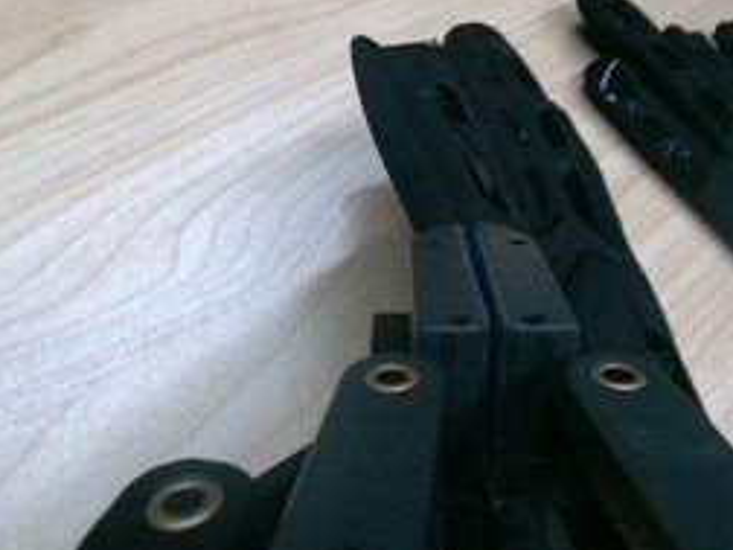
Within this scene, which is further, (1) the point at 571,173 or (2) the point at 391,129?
(1) the point at 571,173

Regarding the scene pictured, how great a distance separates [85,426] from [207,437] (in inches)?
0.96

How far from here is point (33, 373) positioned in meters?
0.138

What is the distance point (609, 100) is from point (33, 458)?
19.6 centimetres

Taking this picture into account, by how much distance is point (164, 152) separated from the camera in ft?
0.562

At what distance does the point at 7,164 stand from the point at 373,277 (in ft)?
0.303

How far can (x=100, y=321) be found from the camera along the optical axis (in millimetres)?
146

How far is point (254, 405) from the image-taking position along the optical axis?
0.471 ft

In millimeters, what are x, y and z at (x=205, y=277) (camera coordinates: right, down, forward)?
(-38, 1, 156)

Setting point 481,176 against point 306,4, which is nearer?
point 481,176

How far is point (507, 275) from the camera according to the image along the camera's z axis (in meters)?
0.097

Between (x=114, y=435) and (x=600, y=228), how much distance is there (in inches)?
5.12

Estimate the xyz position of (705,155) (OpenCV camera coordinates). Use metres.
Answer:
(0.115, -0.041, 0.205)

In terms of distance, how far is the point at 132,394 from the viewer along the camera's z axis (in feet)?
0.459

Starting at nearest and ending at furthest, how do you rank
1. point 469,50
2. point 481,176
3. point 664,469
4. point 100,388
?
1. point 664,469
2. point 100,388
3. point 481,176
4. point 469,50

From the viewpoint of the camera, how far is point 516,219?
0.528 feet

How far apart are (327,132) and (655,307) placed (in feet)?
0.339

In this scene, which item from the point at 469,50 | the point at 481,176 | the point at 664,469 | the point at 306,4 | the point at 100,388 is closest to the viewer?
the point at 664,469

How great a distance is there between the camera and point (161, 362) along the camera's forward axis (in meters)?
0.144

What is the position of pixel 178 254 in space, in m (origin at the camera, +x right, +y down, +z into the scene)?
(-0.045, -0.005, 0.158)

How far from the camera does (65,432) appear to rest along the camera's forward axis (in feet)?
0.439

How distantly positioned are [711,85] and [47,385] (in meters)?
0.226

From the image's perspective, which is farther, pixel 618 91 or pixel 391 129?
pixel 618 91
